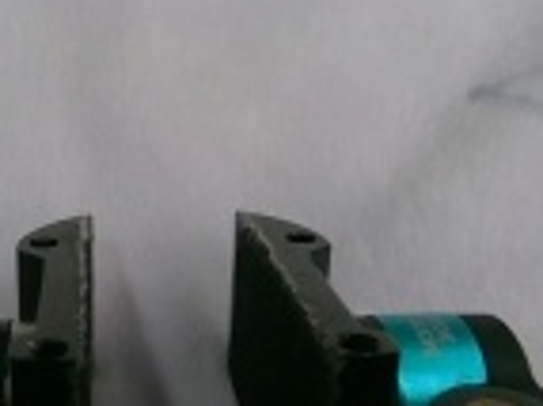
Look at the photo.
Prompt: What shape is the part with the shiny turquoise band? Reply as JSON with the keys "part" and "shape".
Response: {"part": "turquoise-banded part", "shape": "cylinder"}

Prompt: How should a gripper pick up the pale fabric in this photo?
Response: It should pinch a raised fold gently and lift slowly, so the fabric doesn't slip or snag.

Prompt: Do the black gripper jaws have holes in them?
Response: Yes, dark holes can be seen in both of the black jaws.

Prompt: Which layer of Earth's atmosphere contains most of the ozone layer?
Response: The stratosphere contains most of the ozone layer.

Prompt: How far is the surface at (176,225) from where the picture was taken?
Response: 13.8 centimeters

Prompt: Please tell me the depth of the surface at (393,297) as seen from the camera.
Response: 13.6 centimeters

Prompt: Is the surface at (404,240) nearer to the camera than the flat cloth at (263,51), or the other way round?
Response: the surface at (404,240)

